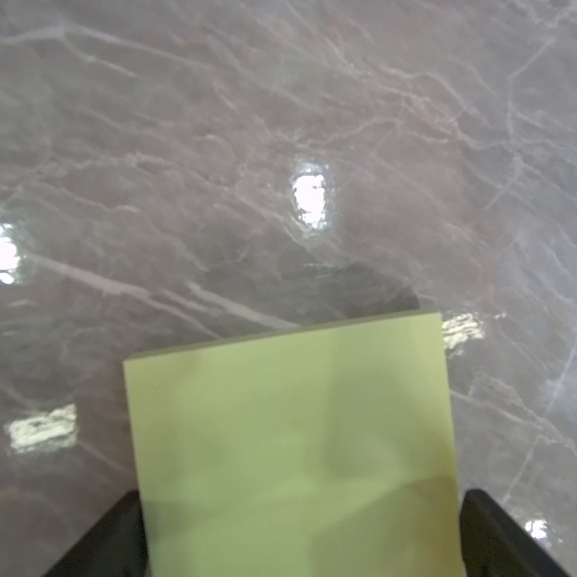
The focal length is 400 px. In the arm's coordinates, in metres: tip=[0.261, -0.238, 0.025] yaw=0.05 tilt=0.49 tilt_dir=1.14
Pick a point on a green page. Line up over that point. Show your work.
Green page: at (294, 437)
Spot straight below the gripper: (308, 511)
Gap right in the image ≈ -0.004 m
Gap up in the image ≈ 0.018 m
Image right, in the arm's axes = (cos(yaw), sin(yaw)) = (cos(0.05), sin(0.05)) = (0.999, 0.050)
Image up, in the arm's axes = (-sin(yaw), cos(yaw)) = (-0.050, 0.999)
Move = gap right × image right + gap up × image up = -0.004 × (0.999, 0.050) + 0.018 × (-0.050, 0.999) = (-0.005, 0.018) m
Target = tip + move = (0.261, -0.238) + (-0.005, 0.018) = (0.256, -0.220) m
Distance to move = √((-0.005)² + 0.018²) = 0.019 m
Already lined up (within 0.02 m)? 0.019 < 0.02, so yes
